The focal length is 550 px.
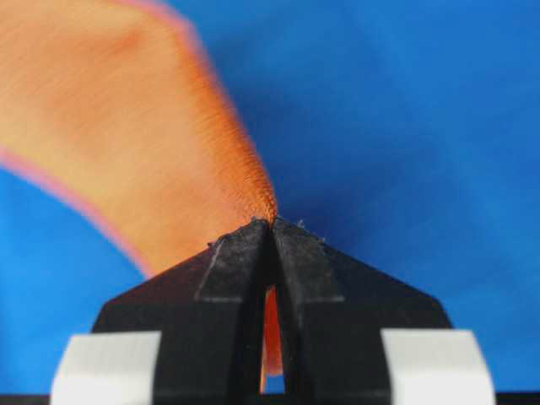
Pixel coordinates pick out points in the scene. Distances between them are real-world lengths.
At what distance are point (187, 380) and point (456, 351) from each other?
0.124 feet

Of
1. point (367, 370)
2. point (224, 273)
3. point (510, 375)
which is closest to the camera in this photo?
point (367, 370)

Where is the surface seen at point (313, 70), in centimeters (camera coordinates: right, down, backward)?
(3.0, -9.0, -35.1)

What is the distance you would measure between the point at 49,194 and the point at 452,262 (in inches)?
9.91

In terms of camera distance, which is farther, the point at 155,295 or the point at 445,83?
the point at 445,83

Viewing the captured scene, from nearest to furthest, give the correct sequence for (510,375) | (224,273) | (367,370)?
(367,370) → (224,273) → (510,375)

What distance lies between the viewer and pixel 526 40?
0.328 meters

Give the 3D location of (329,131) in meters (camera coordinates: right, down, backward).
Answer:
(0.038, -0.048, -0.333)

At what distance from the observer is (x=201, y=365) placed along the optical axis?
0.077 m

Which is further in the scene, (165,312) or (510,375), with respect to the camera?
(510,375)

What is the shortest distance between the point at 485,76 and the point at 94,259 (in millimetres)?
258

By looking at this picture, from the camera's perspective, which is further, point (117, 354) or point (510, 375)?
point (510, 375)

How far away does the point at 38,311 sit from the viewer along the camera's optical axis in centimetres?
32.8

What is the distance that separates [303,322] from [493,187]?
0.249 metres

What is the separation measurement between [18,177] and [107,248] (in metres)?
0.089

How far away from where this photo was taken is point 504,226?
0.292 meters

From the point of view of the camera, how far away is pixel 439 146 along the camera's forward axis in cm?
31.5

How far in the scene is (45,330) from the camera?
323mm

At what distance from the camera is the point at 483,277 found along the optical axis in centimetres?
28.6

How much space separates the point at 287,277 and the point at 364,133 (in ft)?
0.772

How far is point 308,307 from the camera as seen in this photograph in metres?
0.086

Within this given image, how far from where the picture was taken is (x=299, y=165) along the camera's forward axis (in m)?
0.328

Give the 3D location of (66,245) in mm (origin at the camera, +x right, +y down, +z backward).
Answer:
(-124, 22, -340)
